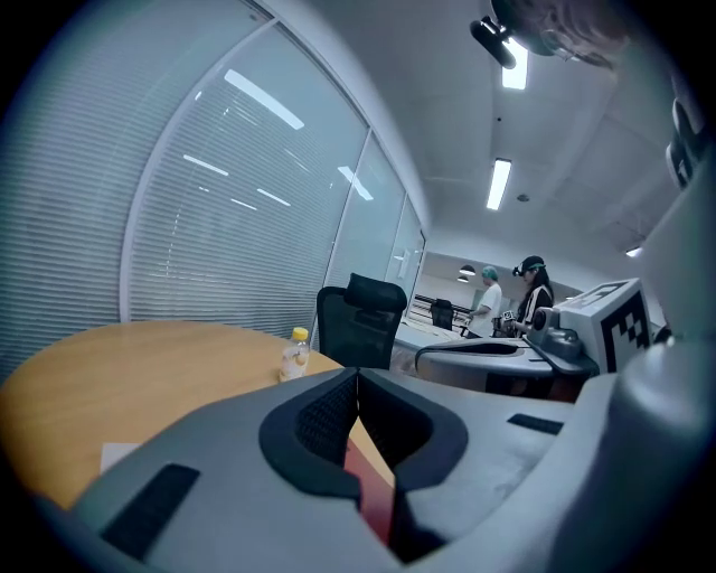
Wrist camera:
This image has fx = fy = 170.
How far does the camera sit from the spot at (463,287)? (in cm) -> I'd say 435 centimetres.
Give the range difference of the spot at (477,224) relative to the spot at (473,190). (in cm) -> The spot at (477,224) sits 54 centimetres further back.
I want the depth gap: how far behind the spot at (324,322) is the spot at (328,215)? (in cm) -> Looks like 29 centimetres.
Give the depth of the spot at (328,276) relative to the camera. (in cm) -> About 124 centimetres.
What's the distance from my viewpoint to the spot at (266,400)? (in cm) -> 6 centimetres or so.
